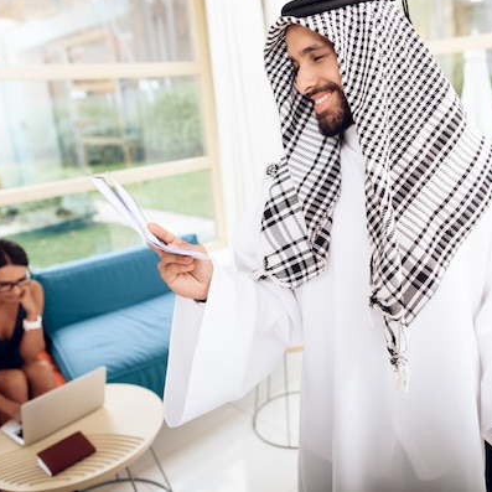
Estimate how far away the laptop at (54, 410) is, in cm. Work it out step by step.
Endpoints: (1, 430), (106, 374)
True size ≈ 44.1 cm
Apparent size = sqrt((106 - 1)^2 + (430 - 374)^2) = 119 px
Focal length ≈ 520 px
Distance = focal length * true size / apparent size = 520 * 44.1 / 119 = 192.7 cm
